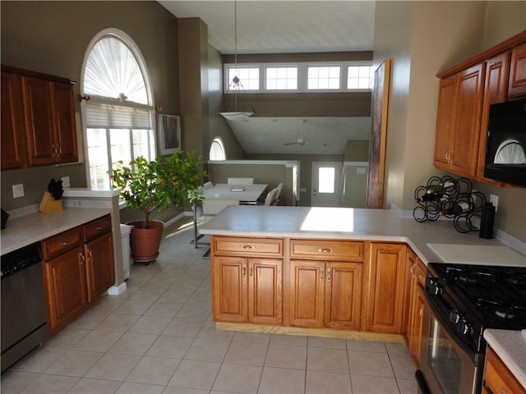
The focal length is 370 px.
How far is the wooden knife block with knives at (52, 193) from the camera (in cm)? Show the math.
Edge pixels: (51, 178), (51, 212)
True size ≈ 30.4 cm
Size in pixels = 212 − 178 = 34 px
Depth = focal length × true size ÷ size in pixels = 370 × 30.4 ÷ 34 = 330.8 cm
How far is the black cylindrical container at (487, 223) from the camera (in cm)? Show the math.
Edge pixels: (488, 202), (486, 239)
True size ≈ 26.4 cm
Size in pixels = √((488 − 486)² + (239 − 202)²) = 37 px
Depth = focal length × true size ÷ size in pixels = 370 × 26.4 ÷ 37 = 264.0 cm
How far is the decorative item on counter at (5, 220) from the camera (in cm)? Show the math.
Edge pixels: (3, 208), (1, 229)
True size ≈ 15.6 cm
Size in pixels = √((3 − 1)² + (229 − 208)²) = 21 px
Depth = focal length × true size ÷ size in pixels = 370 × 15.6 ÷ 21 = 274.9 cm
